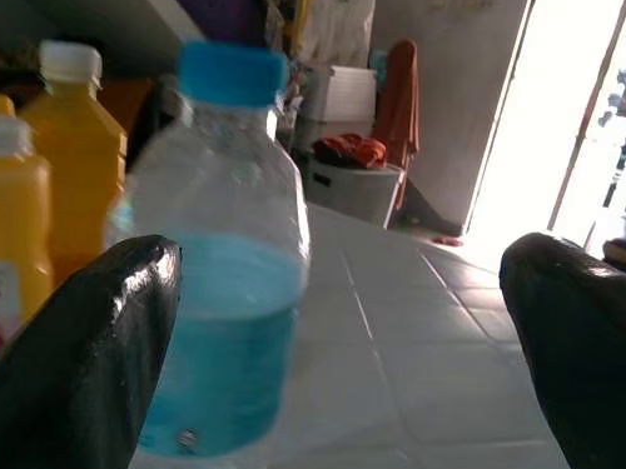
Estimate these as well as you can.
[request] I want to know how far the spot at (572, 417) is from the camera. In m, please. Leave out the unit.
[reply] 0.079
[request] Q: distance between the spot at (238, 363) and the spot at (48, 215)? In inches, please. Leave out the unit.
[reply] 5.3
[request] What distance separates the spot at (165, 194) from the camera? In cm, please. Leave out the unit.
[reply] 15.7
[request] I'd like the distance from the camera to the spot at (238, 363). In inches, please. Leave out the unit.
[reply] 6.3
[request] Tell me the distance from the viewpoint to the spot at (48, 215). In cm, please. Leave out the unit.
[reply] 23.6
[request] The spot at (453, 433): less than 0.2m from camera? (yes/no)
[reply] no
